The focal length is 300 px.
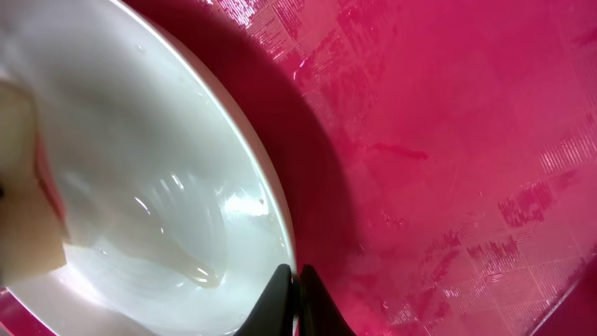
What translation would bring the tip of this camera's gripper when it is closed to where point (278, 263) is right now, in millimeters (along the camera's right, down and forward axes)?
(-6, -1, 11)

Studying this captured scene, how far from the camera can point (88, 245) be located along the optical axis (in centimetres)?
14.2

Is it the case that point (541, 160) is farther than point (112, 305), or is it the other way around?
point (112, 305)

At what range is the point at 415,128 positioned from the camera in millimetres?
79

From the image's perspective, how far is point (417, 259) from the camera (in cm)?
9.4

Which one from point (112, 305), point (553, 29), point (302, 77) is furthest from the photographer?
point (112, 305)

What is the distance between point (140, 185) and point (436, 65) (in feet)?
0.35

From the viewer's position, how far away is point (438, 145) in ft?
0.26

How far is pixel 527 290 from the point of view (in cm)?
8.6

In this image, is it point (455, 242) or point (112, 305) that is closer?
point (455, 242)

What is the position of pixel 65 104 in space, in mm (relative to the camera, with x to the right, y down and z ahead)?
(-87, -24, 113)

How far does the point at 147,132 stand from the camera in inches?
4.09

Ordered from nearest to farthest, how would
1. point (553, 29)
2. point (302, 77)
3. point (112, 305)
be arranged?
point (553, 29) < point (302, 77) < point (112, 305)

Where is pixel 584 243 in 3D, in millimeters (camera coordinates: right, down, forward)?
(74, 19, 77)

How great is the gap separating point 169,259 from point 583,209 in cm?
13.7

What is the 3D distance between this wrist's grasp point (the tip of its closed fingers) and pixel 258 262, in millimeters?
19

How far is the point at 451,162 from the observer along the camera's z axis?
3.14 inches

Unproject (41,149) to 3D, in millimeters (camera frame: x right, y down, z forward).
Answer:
(-108, -7, 127)

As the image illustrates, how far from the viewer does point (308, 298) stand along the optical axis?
2.75 inches

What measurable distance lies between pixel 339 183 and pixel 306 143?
1.6 cm

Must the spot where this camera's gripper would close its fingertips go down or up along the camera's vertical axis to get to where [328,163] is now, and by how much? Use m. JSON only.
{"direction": "up", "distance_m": 0.036}

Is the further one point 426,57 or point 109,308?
point 109,308

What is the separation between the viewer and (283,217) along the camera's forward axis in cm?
9.7

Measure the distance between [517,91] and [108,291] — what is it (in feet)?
0.61

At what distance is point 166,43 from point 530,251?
118mm

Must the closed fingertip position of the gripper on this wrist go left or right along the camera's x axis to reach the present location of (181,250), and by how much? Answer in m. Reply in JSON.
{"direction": "left", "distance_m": 0.046}
